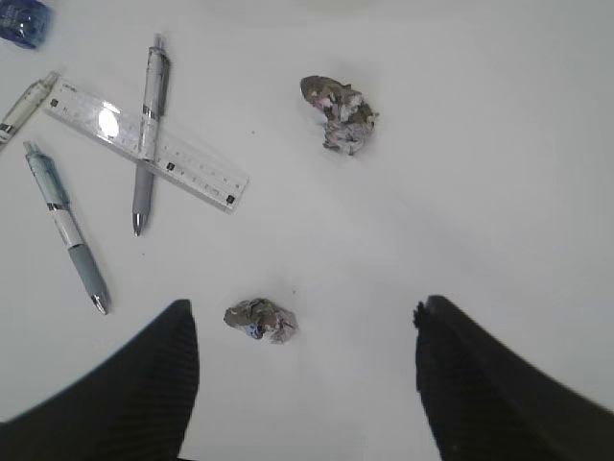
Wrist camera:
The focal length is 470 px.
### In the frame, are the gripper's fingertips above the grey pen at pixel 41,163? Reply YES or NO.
NO

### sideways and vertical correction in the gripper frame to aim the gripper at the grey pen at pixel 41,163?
left: 19.8 cm and down: 4.4 cm

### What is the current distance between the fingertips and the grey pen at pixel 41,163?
approx. 32.6 cm

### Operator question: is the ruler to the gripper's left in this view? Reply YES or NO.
YES

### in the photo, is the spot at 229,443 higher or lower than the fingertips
lower

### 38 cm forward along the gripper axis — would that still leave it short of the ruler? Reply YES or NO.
NO

